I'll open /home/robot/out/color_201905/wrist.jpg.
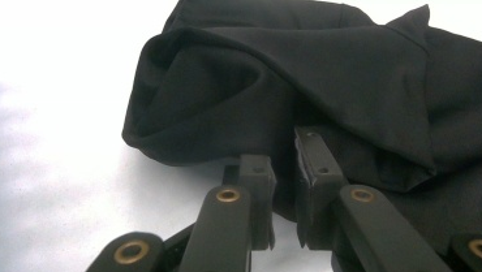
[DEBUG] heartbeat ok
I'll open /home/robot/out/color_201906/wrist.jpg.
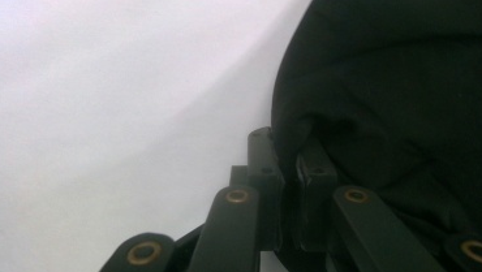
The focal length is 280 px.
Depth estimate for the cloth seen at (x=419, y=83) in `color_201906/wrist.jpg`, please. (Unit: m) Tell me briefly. Estimated at 0.159 meters.
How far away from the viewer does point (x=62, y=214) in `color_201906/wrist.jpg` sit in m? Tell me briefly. The camera is 0.112 meters from point (x=62, y=214) in `color_201906/wrist.jpg`.
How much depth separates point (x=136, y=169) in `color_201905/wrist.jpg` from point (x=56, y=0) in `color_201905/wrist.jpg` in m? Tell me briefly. Around 0.031 meters deeper.
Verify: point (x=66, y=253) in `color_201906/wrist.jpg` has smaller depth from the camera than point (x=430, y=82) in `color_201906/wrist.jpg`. Yes
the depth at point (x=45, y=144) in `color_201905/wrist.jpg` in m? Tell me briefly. Somewhere near 0.131 meters.
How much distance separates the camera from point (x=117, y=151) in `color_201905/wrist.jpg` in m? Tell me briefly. It's 0.135 meters away.
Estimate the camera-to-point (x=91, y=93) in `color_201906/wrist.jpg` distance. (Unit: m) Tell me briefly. Its depth is about 0.128 meters.
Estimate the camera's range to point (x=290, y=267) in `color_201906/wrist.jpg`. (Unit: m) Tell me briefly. That's 0.094 meters.
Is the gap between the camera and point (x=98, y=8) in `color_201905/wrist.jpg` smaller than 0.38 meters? Yes
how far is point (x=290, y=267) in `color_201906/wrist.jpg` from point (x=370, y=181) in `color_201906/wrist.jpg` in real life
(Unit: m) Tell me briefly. roughly 0.053 meters
